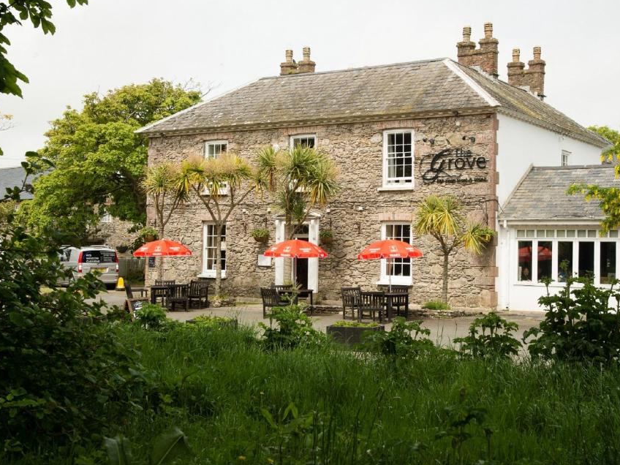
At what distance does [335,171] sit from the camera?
77.0 feet

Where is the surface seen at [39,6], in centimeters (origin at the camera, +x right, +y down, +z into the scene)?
(-172, -144, 493)

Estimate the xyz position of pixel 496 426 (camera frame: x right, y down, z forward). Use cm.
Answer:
(138, 144, 571)

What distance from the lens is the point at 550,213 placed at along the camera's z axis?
75.0 feet

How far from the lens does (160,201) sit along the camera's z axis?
2935 centimetres

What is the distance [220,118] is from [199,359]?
2059cm

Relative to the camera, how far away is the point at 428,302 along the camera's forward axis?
23.4 meters

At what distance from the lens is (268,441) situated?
5.13m

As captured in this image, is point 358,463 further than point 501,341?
No

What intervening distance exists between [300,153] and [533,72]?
16.1 meters

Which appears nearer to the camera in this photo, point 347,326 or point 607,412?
point 607,412

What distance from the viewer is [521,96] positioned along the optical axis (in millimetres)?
29320

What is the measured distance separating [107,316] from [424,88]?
68.9ft

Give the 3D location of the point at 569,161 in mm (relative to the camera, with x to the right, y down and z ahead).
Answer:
(9809, -2663, 29061)

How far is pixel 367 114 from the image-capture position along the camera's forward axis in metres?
24.7

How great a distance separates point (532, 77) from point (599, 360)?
94.9 ft

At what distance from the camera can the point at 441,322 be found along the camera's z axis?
20.5 metres

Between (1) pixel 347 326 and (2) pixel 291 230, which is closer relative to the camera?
(1) pixel 347 326

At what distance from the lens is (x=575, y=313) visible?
7.71 metres

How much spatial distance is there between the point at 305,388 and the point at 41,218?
30.7 m

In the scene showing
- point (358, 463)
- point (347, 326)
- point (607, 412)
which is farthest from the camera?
point (347, 326)

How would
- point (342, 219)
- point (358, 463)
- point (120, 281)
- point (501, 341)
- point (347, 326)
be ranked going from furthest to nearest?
point (120, 281) → point (342, 219) → point (347, 326) → point (501, 341) → point (358, 463)

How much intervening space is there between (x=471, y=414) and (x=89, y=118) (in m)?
35.1
